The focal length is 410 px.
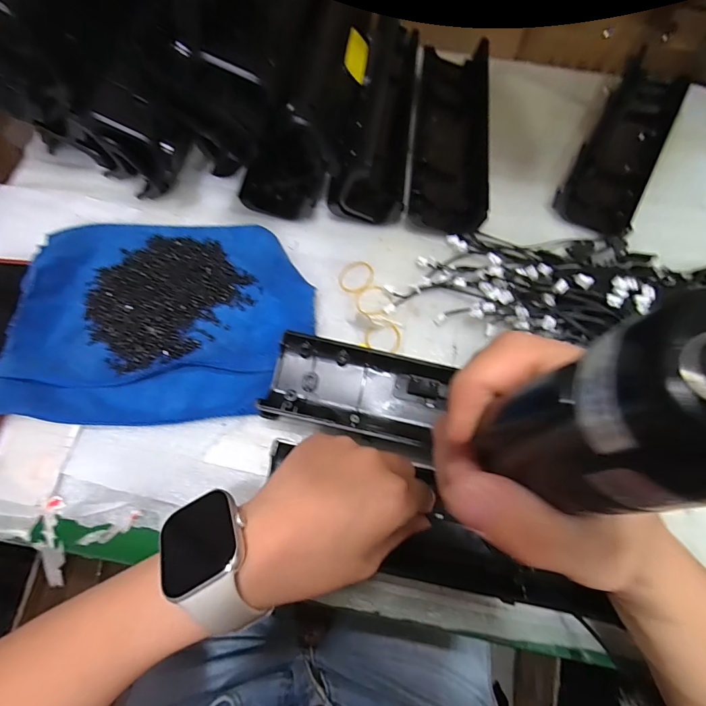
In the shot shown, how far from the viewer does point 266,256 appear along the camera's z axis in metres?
0.353

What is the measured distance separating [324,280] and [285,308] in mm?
45

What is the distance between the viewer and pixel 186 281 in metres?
0.341

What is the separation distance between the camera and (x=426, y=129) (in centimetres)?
42.5

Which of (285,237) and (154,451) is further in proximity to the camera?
(285,237)

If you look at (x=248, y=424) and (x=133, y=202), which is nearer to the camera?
(x=248, y=424)

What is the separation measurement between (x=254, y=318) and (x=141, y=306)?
0.296ft

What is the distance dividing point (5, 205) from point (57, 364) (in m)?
0.190

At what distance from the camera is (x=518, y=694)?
85.5 cm

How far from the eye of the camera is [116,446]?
11.83 inches

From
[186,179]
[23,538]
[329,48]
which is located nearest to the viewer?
[23,538]

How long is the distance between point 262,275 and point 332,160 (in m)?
0.111

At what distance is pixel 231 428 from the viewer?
1.012 ft

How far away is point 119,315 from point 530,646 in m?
0.381

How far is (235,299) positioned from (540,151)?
35.0cm

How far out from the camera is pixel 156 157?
12.63 inches

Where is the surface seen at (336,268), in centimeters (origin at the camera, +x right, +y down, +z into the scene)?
(-1.5, -7.5, 36.2)

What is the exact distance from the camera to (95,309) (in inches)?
13.07

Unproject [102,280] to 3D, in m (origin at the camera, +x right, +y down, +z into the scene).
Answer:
(-0.211, -0.061, 0.342)

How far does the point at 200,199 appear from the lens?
0.391 metres

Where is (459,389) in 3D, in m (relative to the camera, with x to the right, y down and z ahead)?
(0.036, 0.012, 0.137)

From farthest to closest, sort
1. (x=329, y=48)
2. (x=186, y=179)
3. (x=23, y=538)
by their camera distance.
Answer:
1. (x=186, y=179)
2. (x=329, y=48)
3. (x=23, y=538)

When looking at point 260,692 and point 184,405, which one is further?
point 260,692
